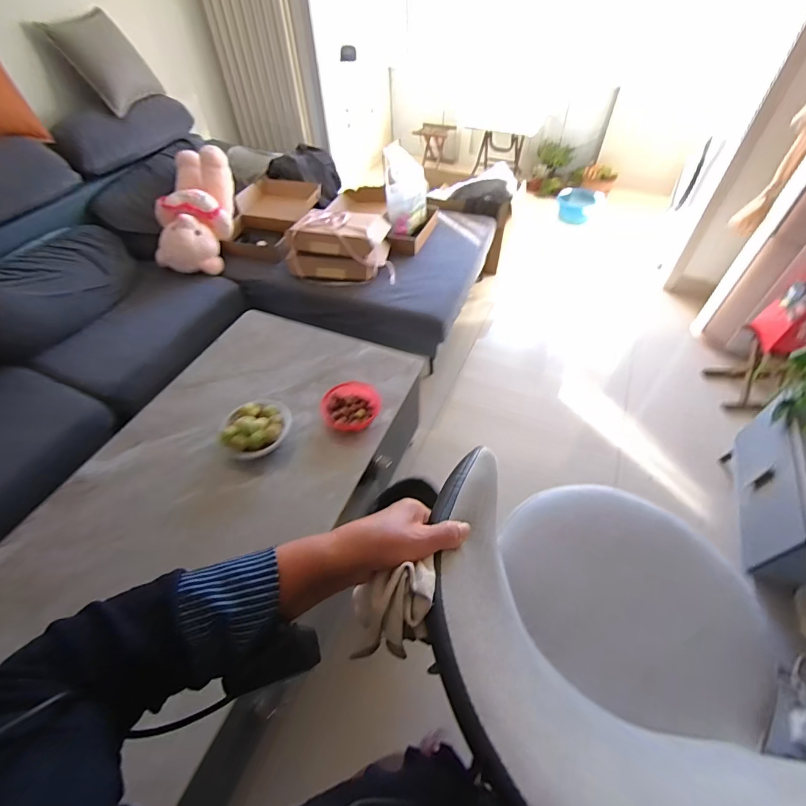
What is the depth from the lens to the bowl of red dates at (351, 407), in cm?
126.7
